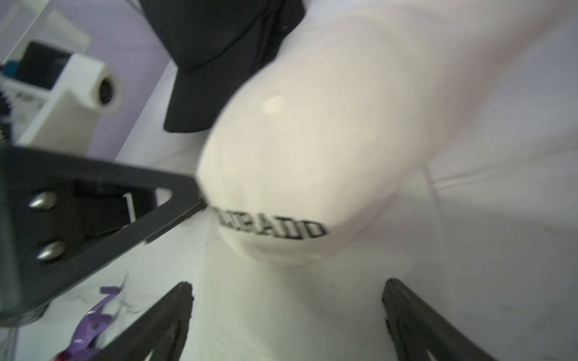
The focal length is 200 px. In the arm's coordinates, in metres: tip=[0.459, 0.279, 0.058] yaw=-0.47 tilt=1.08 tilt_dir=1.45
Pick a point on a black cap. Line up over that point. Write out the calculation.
Black cap: pixel (221, 38)
Where the gripper would land: (322, 293)
Gap right in the picture ≈ -0.070 m
Gap up in the picture ≈ 0.226 m
Picture right, in the arm's axes = (cos(yaw), sin(yaw)) = (cos(-0.47), sin(-0.47)) = (0.892, -0.453)
Picture up, in the arm's axes = (-sin(yaw), cos(yaw)) = (0.453, 0.892)
Move = gap right × picture right + gap up × picture up = -0.070 × (0.892, -0.453) + 0.226 × (0.453, 0.892) = (0.040, 0.233) m
Target = tip + move = (0.459, 0.279) + (0.040, 0.233) = (0.499, 0.512) m
Length of the move = √(0.040² + 0.233²) = 0.236 m
Lined up before moving (within 0.02 m)? 0.236 ≥ 0.02, so no
